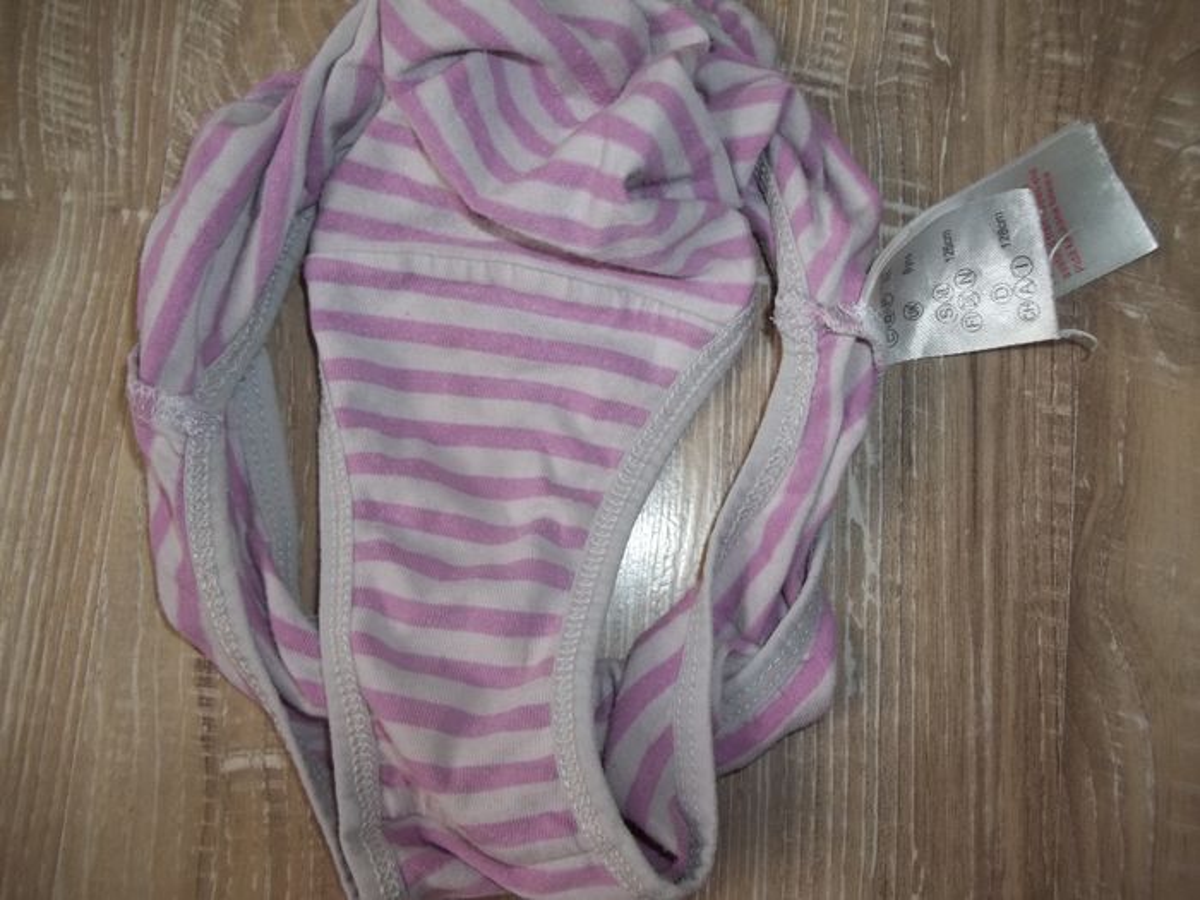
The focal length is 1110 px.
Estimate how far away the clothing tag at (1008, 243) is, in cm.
26.7
